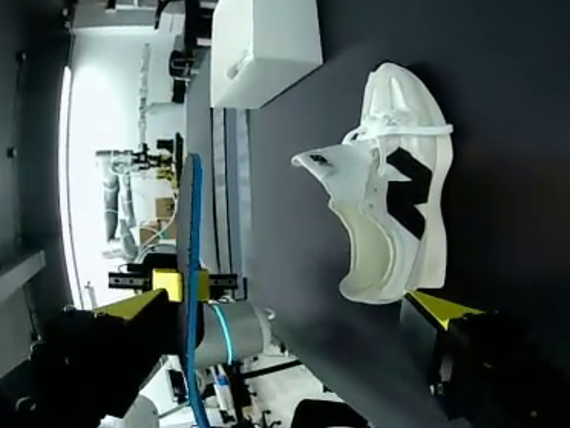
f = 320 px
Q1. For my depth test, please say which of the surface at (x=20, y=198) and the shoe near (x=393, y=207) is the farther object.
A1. The surface at (x=20, y=198)

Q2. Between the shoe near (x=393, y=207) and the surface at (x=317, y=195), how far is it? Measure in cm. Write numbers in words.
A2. Thirty-one centimetres

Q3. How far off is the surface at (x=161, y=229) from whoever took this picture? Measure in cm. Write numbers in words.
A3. Four hundred twenty-eight centimetres

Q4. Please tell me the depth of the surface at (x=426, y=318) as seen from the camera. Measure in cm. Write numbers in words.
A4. Nine centimetres

